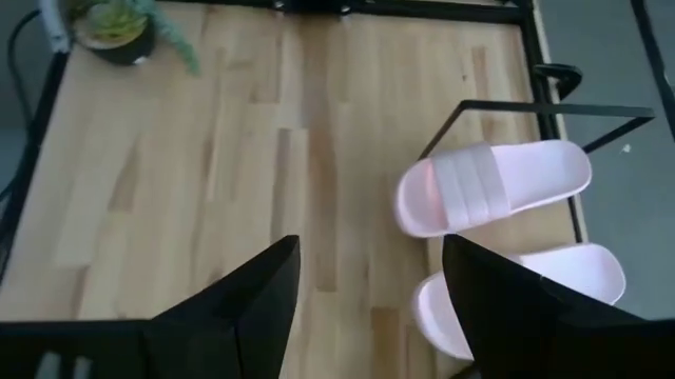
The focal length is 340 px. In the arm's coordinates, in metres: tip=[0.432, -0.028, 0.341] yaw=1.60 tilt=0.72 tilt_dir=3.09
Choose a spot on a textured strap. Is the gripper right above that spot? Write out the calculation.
Textured strap: at (469, 182)
Where the gripper would land: (333, 300)
Offset right in the picture: about 0.152 m
Offset up in the picture: about 0.128 m
Picture right, in the arm's axes = (cos(yaw), sin(yaw)) = (cos(1.60), sin(1.60)) = (-0.029, 1.000)
Picture up, in the arm's axes = (-sin(yaw), cos(yaw)) = (-1.000, -0.029)
Move = offset right * picture right + offset up * picture up = 0.152 * (-0.029, 1.000) + 0.128 * (-1.000, -0.029) = (-0.132, 0.148) m
New position = tip + move = (0.432, -0.028) + (-0.132, 0.148) = (0.300, 0.120) m
Distance to move = sqrt((-0.132)^2 + 0.148^2) = 0.198 m
Lined up (within 0.02 m)? 0.198 >= 0.02, so no
